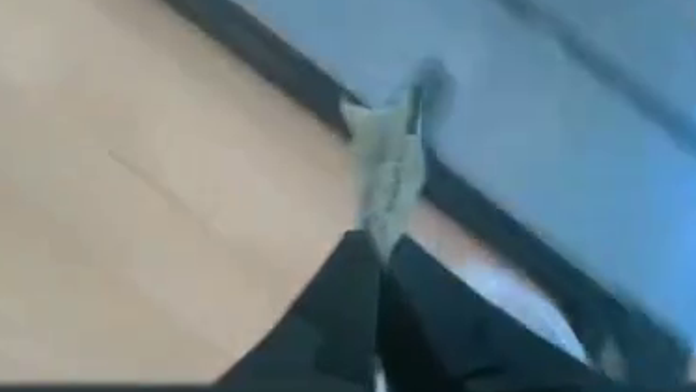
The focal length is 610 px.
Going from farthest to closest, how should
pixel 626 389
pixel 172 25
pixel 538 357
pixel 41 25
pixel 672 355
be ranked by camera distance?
pixel 672 355
pixel 172 25
pixel 41 25
pixel 538 357
pixel 626 389

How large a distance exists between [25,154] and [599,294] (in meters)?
0.35

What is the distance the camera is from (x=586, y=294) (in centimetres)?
39.7

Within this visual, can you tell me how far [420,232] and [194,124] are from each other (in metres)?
0.15

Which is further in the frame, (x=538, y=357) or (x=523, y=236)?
(x=523, y=236)

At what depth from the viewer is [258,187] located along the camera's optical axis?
1.148 ft

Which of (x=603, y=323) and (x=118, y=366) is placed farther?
(x=603, y=323)

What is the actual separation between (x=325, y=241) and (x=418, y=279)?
10.81 inches

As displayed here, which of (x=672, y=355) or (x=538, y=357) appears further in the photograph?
(x=672, y=355)

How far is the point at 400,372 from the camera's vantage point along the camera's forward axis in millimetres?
85

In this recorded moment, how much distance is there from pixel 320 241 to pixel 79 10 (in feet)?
0.65

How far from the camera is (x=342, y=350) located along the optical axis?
62 millimetres

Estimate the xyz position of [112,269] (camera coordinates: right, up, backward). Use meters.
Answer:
(-0.120, -0.037, -0.306)

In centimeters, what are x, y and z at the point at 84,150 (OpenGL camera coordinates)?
(-14.3, 2.5, -32.0)

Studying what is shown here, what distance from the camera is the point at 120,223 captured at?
0.32m

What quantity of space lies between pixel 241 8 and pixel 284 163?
3.93 inches

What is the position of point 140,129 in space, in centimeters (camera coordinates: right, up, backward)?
(-11.7, 3.8, -33.5)

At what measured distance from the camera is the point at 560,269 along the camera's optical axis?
1.300 ft

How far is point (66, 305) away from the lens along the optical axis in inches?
11.54

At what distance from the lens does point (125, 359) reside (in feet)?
0.97

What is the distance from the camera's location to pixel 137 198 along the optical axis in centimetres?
32.2

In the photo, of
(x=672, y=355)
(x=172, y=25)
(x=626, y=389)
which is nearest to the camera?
(x=626, y=389)

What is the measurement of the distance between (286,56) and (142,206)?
128 mm
